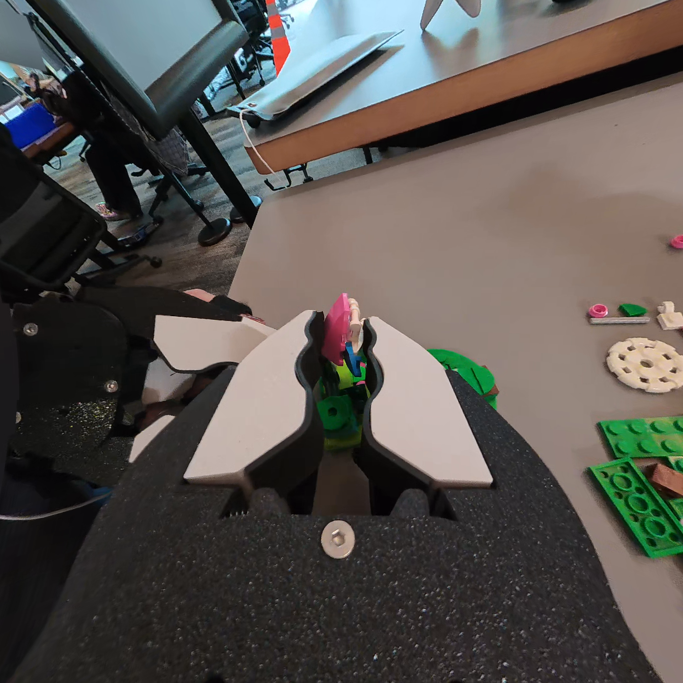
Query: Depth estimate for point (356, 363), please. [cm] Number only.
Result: 12.5
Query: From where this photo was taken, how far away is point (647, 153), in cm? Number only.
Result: 20.5
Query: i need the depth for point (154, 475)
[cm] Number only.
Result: 6.3
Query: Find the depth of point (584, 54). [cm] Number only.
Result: 23.4
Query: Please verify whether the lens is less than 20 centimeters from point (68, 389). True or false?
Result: true
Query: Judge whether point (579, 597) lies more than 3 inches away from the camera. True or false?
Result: false
